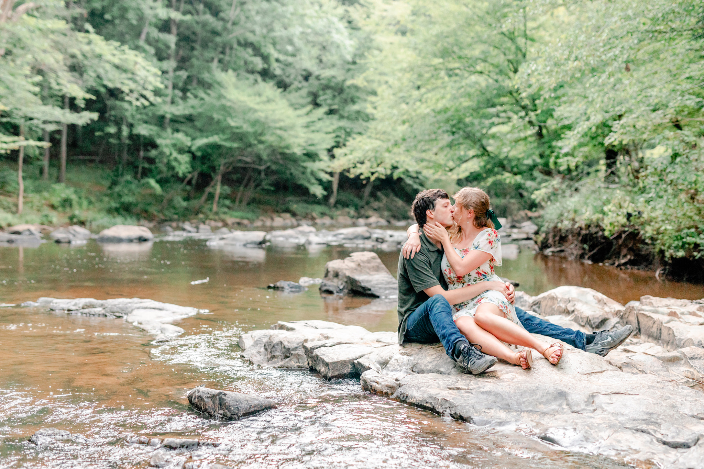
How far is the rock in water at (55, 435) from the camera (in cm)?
275.6
